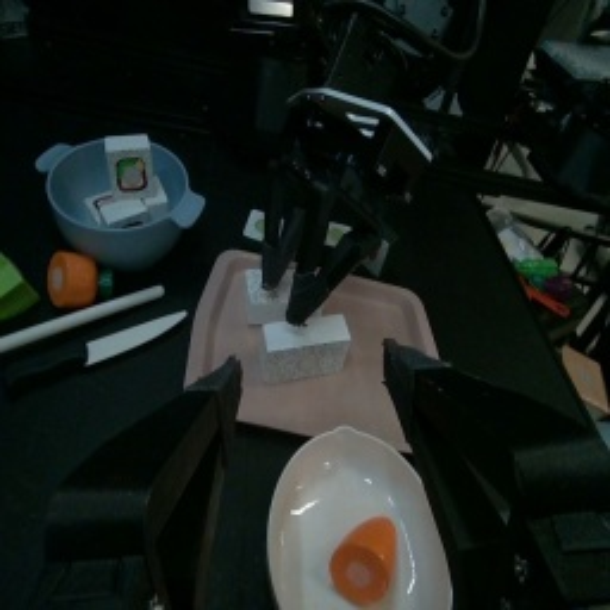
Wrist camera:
How far into the scene is the point at x=27, y=246, counting from the camera? Answer: 38.7 cm
Report the depth value at the point at x=177, y=175. Answer: 43.3 cm
What is the depth value of the point at x=246, y=465? Answer: 30.4 cm
